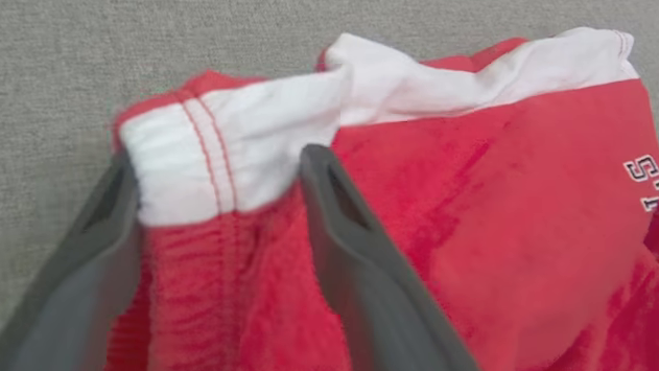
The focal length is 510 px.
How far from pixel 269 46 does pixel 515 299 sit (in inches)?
4.77

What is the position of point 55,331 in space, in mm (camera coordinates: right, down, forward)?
(-35, 19, 64)

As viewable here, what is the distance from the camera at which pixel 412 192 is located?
0.567 ft

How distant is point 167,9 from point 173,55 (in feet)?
0.065

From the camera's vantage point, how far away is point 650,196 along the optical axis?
0.729 feet

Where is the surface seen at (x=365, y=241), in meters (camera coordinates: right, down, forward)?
(0.005, 0.009, 0.083)

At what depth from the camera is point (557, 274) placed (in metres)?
0.177

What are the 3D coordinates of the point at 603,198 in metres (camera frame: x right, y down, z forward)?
(0.100, 0.004, 0.208)

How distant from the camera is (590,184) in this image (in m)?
0.209

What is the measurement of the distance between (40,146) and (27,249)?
0.101 ft

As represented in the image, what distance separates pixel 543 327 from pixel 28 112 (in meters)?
0.170

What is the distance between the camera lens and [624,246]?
0.202 meters

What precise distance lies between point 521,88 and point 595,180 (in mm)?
45

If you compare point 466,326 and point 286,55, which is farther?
point 286,55

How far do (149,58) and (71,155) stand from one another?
4.5cm

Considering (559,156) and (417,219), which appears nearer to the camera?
(417,219)

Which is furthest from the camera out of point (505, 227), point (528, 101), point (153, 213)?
point (528, 101)

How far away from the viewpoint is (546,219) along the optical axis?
189 millimetres

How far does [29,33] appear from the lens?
148mm

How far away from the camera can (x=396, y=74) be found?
168 millimetres

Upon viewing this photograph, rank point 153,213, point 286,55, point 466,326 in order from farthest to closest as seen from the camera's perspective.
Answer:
point 286,55 → point 466,326 → point 153,213

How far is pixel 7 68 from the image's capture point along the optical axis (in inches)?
5.59

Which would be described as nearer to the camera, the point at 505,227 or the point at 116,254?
the point at 116,254
